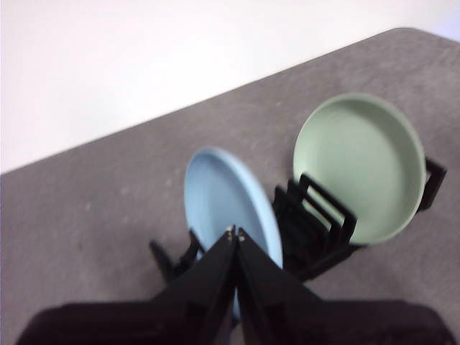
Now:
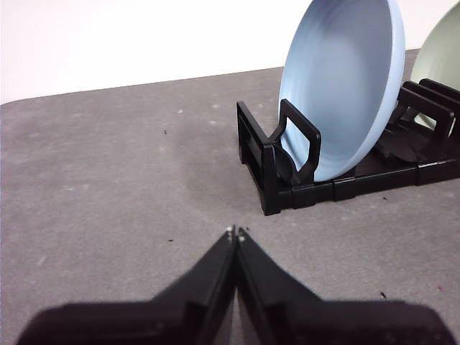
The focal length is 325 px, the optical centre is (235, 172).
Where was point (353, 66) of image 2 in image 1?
[244, 217]
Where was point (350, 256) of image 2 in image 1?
out of view
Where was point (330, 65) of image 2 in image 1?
[225, 201]
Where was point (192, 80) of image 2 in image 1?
[90, 148]
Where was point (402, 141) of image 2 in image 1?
[294, 236]
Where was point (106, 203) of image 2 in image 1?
out of view
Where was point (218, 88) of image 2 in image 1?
[121, 160]
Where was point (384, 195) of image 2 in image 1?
hidden
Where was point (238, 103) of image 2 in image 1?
[150, 242]
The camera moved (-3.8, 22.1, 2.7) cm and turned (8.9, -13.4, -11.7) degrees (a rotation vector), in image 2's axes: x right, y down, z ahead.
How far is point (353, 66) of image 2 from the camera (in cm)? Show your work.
In image 1: (244, 217)
Lens distortion: small
Corrected for the turn = (244, 217) rotated by (-8.9, 13.4, 11.7) degrees = (308, 281)
Parallax in y = 281 - 66 = 215 px
Pixels from centre = 281 - 172 = 109 px
Depth = (focal length · move down - pixels from centre · move ahead) / parallax = (325 · 22.1 - 109 · 2.7) / 215 = (7182.5 - 294.3) / 215 = 6888.2 / 215 = 32.0 cm
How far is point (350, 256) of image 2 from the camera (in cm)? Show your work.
In image 1: out of view, so can't triangulate
Estimated depth ≈ 27.6 cm
